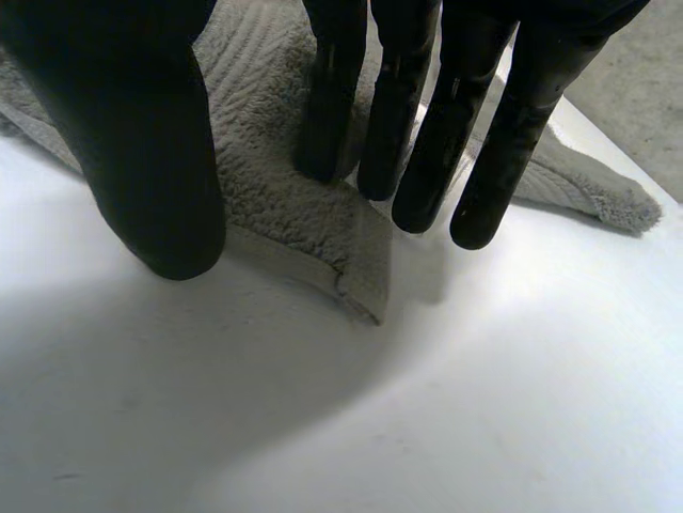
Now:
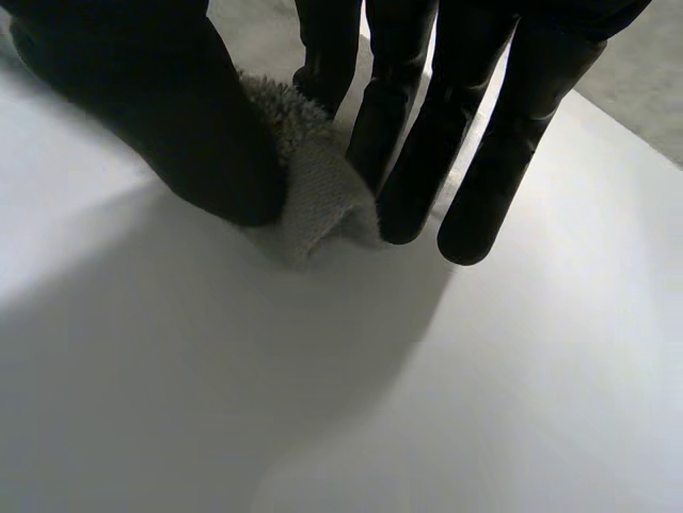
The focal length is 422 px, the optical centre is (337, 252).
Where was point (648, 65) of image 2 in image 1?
out of view
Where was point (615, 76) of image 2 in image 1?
out of view
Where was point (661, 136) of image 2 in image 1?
out of view
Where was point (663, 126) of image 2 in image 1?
out of view
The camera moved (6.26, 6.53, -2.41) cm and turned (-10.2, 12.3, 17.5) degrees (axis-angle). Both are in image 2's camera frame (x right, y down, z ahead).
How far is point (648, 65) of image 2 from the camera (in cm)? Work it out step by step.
Same point in image 1: out of view, so can't triangulate
Depth ≈ 49.9 cm
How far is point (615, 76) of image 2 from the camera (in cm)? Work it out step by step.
Same point in image 1: out of view, so can't triangulate
Depth ≈ 51.9 cm
